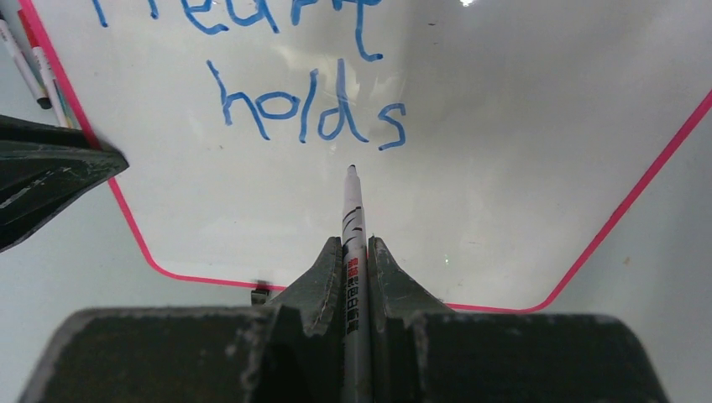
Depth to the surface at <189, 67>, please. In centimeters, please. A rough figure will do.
19 cm

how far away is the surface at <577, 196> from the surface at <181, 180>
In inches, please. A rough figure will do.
10 in

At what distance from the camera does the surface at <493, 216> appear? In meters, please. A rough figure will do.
0.25 m

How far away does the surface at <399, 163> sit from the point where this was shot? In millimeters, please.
225 mm

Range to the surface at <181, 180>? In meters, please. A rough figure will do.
0.24 m

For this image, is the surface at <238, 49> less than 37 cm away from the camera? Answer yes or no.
yes

